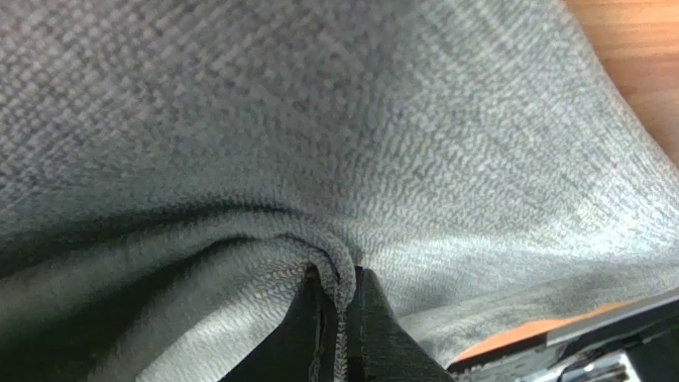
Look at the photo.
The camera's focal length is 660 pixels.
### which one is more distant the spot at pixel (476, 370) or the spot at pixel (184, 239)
The spot at pixel (476, 370).

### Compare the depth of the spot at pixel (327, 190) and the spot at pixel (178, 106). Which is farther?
That would be the spot at pixel (327, 190).

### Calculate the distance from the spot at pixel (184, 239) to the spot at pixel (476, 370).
Best guess: 371 millimeters.

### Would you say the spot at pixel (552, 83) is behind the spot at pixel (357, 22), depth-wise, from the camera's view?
Yes

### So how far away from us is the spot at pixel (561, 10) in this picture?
Close to 89 millimeters.

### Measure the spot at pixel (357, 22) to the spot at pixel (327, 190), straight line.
About 42 millimeters apart.

